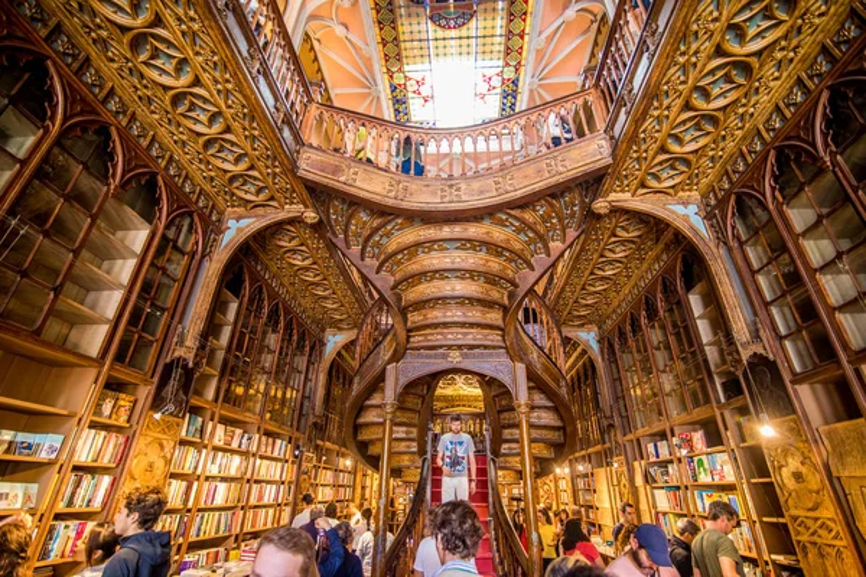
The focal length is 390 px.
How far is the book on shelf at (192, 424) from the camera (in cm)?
400.8
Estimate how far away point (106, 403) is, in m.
3.01
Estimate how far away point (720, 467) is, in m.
4.02
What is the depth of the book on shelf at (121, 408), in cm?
316.0
